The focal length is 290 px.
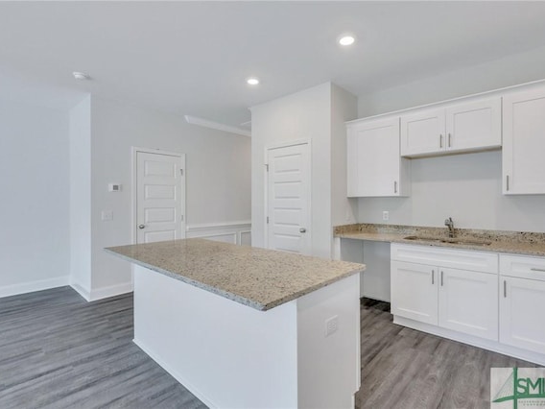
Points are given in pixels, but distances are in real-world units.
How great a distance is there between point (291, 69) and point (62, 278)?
450cm

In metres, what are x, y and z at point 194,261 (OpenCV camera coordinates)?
(-0.53, 0.39, 1.99)

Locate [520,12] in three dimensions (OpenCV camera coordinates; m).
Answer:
(1.82, -1.41, 2.04)

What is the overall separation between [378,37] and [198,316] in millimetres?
2616

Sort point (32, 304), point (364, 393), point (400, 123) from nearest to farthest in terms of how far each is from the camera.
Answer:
point (364, 393) → point (400, 123) → point (32, 304)

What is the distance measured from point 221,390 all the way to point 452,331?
7.08 ft

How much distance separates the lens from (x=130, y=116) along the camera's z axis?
418cm

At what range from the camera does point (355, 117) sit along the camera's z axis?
3.74 metres

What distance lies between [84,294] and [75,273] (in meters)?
0.63

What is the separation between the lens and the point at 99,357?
8.04ft

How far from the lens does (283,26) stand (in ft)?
7.37

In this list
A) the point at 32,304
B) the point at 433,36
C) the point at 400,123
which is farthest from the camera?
the point at 32,304

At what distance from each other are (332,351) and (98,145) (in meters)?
3.84

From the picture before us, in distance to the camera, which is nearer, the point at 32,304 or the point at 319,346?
the point at 319,346

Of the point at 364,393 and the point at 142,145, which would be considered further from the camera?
the point at 142,145

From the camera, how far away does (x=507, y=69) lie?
2718mm

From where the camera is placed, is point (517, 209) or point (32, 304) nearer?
point (517, 209)

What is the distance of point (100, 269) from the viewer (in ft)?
12.7

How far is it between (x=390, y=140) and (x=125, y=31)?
9.02 ft

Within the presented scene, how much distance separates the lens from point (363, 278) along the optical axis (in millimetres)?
3771

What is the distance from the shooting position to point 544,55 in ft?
8.31

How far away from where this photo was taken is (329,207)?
11.0 ft

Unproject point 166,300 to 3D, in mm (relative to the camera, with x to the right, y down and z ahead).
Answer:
(-825, 752, 2265)
